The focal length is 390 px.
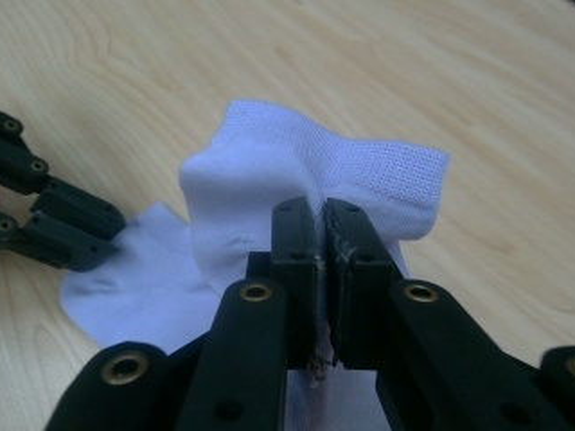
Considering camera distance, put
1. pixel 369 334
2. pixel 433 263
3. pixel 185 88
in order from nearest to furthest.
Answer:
pixel 369 334 → pixel 433 263 → pixel 185 88

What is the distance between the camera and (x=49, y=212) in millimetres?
181

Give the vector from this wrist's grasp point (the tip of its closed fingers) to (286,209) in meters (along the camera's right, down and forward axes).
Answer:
(-0.006, -0.008, -0.017)

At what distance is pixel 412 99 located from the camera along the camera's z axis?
28.0cm

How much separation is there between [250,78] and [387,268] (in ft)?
0.789

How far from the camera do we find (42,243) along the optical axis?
168 millimetres

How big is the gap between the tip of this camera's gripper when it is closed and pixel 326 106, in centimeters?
18.1

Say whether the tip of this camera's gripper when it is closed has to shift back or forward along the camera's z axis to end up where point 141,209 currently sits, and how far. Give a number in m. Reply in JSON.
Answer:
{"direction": "forward", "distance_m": 0.112}

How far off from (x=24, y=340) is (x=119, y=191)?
92 mm

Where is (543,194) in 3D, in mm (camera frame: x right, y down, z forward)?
(157, -13, 243)

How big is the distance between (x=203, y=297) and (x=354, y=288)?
0.441 feet

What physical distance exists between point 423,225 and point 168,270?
13.5cm

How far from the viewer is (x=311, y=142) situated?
0.108 metres

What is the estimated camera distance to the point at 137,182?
234 mm

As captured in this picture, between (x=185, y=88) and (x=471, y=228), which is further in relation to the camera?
(x=185, y=88)

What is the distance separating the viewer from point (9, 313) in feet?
0.623

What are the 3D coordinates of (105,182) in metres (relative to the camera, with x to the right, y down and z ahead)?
(-0.110, -0.020, 0.233)

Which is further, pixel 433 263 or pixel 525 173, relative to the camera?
pixel 525 173

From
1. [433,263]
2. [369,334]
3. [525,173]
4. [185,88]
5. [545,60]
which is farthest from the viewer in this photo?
[545,60]

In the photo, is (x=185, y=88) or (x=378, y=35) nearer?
(x=185, y=88)

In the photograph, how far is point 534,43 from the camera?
320 millimetres

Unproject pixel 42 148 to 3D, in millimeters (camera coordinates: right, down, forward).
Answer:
(-157, -43, 243)

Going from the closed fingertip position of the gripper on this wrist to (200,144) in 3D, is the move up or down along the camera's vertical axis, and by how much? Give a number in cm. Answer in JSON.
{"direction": "up", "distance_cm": 5.2}

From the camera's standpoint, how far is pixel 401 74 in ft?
0.962

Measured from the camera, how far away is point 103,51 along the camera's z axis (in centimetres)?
29.2

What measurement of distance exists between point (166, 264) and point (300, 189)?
125 mm

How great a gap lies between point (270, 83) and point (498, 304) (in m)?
0.202
